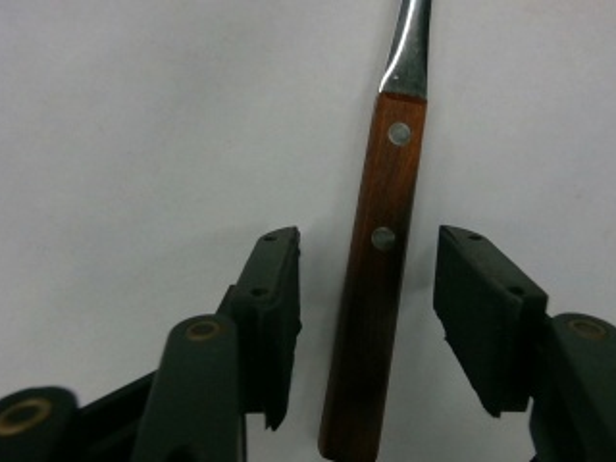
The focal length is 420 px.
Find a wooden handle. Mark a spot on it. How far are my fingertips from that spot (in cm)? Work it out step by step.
Where the fingertips would meet: pixel (370, 259), depth ≈ 11.4 cm
Wooden handle: pixel (366, 322), depth ≈ 9.6 cm
Ahead = object depth − fingertip depth = 9.6 − 11.4 = -1.8 cm
Right of the fingertips ≈ -0.2 cm
Down from the fingertips ≈ 1.3 cm
Straight-line distance = √(ahead² + right² + down²) = √((-1.8)² + (-0.2)² + 1.3²) = 2.2 cm
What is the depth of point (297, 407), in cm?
12.0
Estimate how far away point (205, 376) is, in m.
0.06
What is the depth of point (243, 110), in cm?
11.5
